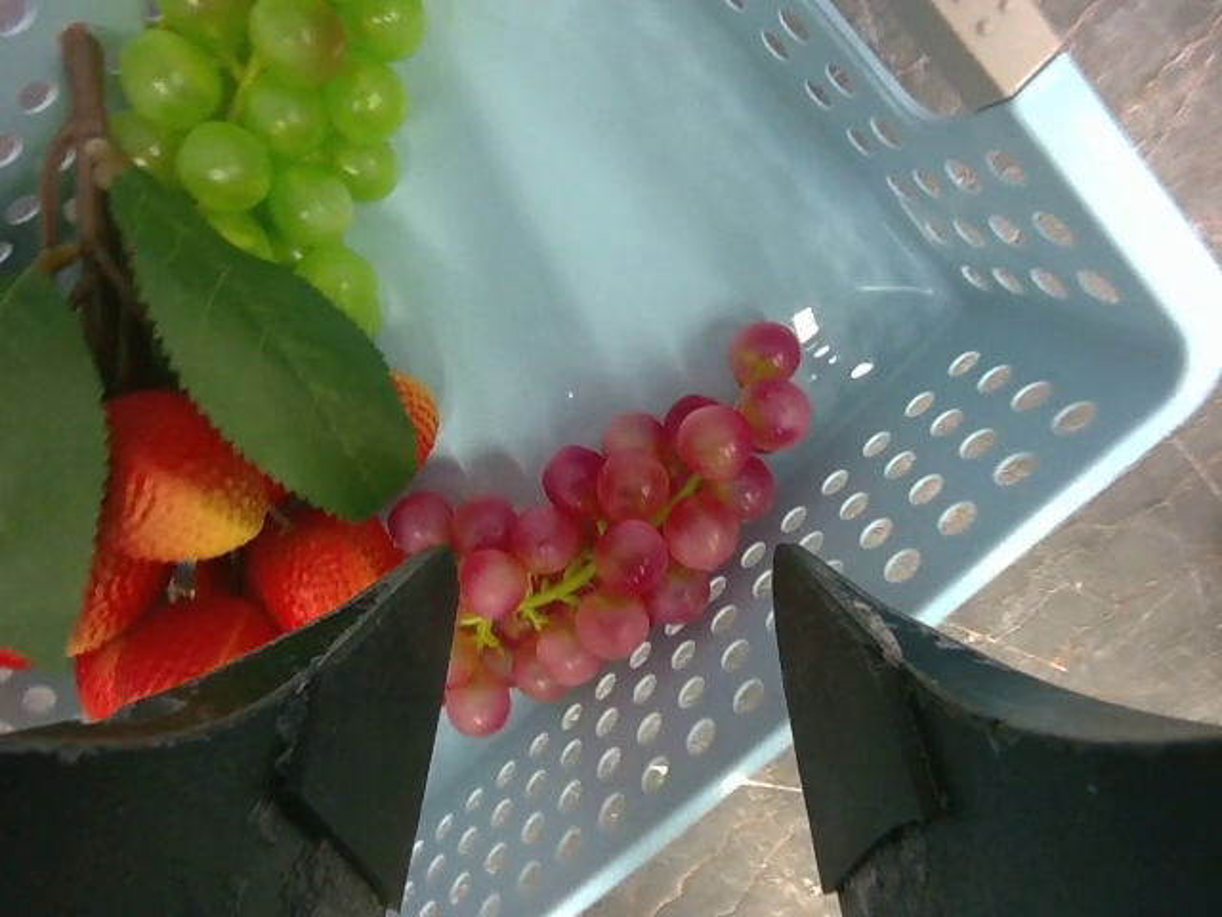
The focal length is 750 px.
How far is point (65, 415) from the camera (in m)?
0.128
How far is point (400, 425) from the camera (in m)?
0.151
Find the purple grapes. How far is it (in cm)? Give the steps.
Pixel: (650, 507)
Opposite edges: (581, 445), (669, 623)
Size in the image = sqrt((669 - 581)**2 + (623 - 445)**2) = 199 px
Actual size ~ 5.0 cm
Distance = focal length * actual size / size in the image = 750 * 5.0 / 199 = 18.8 cm
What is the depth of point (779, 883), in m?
0.276
